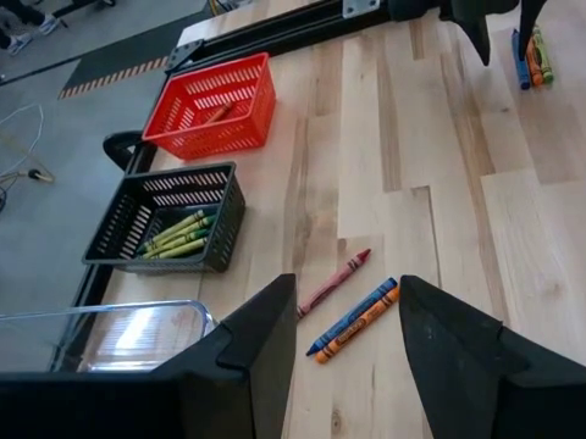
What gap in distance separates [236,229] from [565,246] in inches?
11.51

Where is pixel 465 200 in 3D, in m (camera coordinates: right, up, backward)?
(0.150, 0.016, -0.334)

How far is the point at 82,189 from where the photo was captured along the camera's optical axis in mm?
2239

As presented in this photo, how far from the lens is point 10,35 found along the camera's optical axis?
4202mm

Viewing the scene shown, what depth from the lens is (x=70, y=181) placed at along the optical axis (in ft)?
7.66

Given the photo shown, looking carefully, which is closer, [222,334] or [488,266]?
[222,334]

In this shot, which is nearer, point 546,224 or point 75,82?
point 546,224

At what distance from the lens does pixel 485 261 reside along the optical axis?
299mm

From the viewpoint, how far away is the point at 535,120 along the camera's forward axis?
1.146 feet

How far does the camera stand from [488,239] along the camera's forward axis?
0.31m

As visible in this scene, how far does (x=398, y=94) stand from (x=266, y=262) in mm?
237

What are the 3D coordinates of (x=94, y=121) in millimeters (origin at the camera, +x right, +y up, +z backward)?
(-1287, 639, -2632)

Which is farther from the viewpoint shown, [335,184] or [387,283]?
[335,184]

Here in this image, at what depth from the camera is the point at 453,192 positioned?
0.34 metres

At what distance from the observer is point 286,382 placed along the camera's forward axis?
8.7cm

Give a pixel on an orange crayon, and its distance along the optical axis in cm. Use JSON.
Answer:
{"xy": [364, 322], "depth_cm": 30.7}

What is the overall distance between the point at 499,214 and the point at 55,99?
11.482 ft

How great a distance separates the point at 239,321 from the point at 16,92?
4.23 m

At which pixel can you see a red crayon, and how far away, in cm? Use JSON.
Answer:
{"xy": [335, 283], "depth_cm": 33.7}
